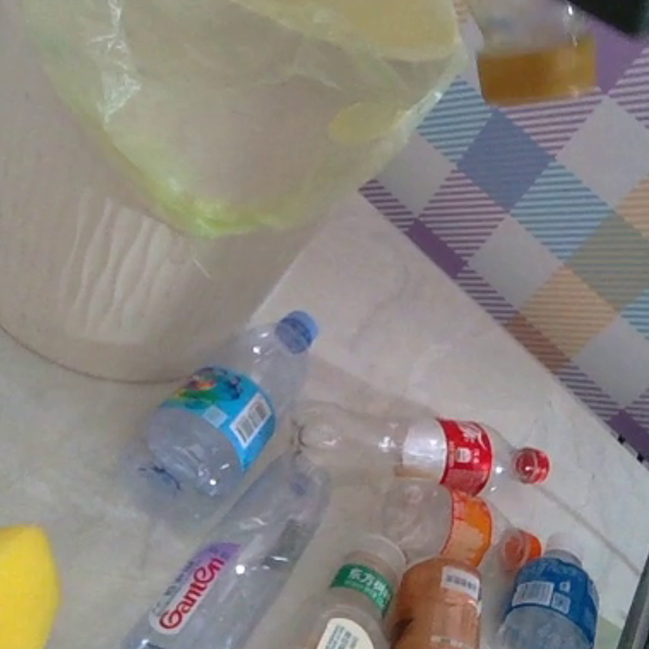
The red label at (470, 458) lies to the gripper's right.
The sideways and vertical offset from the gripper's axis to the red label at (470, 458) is 2.6 in right and 10.3 in down.
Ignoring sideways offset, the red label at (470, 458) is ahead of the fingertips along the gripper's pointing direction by 13.8 in.
